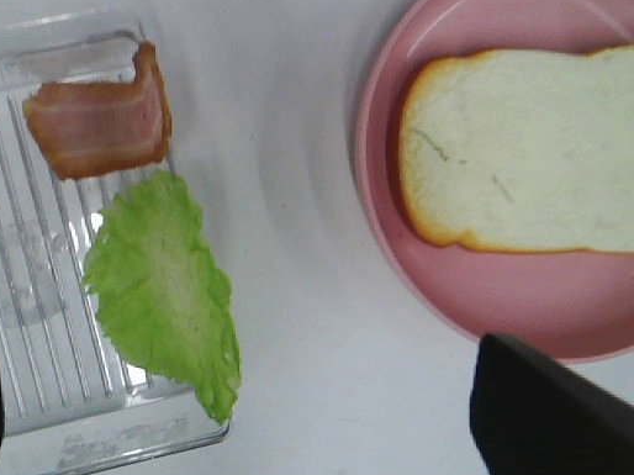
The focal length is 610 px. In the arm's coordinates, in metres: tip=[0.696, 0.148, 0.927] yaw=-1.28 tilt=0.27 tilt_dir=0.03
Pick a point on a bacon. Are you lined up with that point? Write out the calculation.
Bacon: pixel (93, 128)
Going straight down, the gripper lands at: (209, 274)
Gap right in the picture ≈ -0.054 m
Gap up in the picture ≈ 0.058 m
Picture right, in the arm's axes = (cos(yaw), sin(yaw)) = (cos(-1.28), sin(-1.28)) = (0.287, -0.958)
Picture up, in the arm's axes = (-sin(yaw), cos(yaw)) = (0.958, 0.287)
Move = gap right · picture right + gap up · picture up = -0.054 · (0.287, -0.958) + 0.058 · (0.958, 0.287) = (0.040, 0.068) m
New position = tip + move = (0.696, 0.148) + (0.040, 0.068) = (0.736, 0.216) m
Length of the move = √(0.040² + 0.068²) = 0.079 m
Lined up (within 0.02 m)? 0.079 ≥ 0.02, so no
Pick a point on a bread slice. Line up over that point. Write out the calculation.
Bread slice: pixel (517, 137)
Going straight down, the gripper lands at: (209, 274)
Gap right in the picture ≈ 0.152 m
Gap up in the picture ≈ 0.057 m
Picture right, in the arm's axes = (cos(yaw), sin(yaw)) = (cos(-1.28), sin(-1.28)) = (0.287, -0.958)
Picture up, in the arm's axes = (-sin(yaw), cos(yaw)) = (0.958, 0.287)
Move = gap right · picture right + gap up · picture up = 0.152 · (0.287, -0.958) + 0.057 · (0.958, 0.287) = (0.098, -0.129) m
New position = tip + move = (0.696, 0.148) + (0.098, -0.129) = (0.794, 0.019) m
Length of the move = √(0.098² + (-0.129)²) = 0.162 m
Lined up before moving (within 0.02 m)? 0.162 ≥ 0.02, so no
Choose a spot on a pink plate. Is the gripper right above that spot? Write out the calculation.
Pink plate: pixel (566, 304)
Going straight down, the gripper lands at: (209, 274)
Gap right in the picture ≈ 0.194 m
Gap up in the picture ≈ -0.029 m
Picture right, in the arm's axes = (cos(yaw), sin(yaw)) = (cos(-1.28), sin(-1.28)) = (0.287, -0.958)
Picture up, in the arm's axes = (-sin(yaw), cos(yaw)) = (0.958, 0.287)
Move = gap right · picture right + gap up · picture up = 0.194 · (0.287, -0.958) + (-0.029) · (0.958, 0.287) = (0.028, -0.194) m
New position = tip + move = (0.696, 0.148) + (0.028, -0.194) = (0.724, -0.046) m
Length of the move = √(0.028² + (-0.194)²) = 0.196 m
Lined up (within 0.02 m)? 0.196 ≥ 0.02, so no
